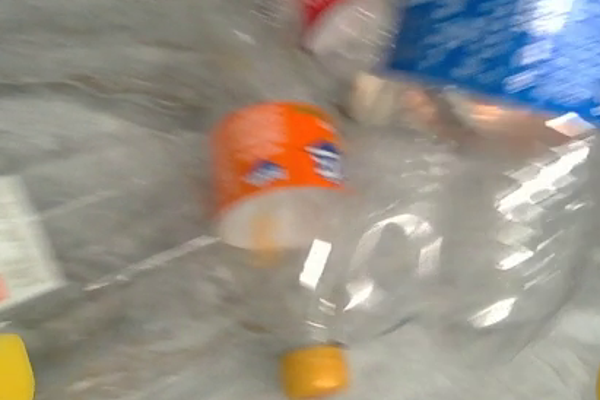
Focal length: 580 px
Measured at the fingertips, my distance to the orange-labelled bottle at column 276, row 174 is 0.17 m.
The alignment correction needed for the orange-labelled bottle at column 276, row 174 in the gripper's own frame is 0.02 m left and 0.05 m down.
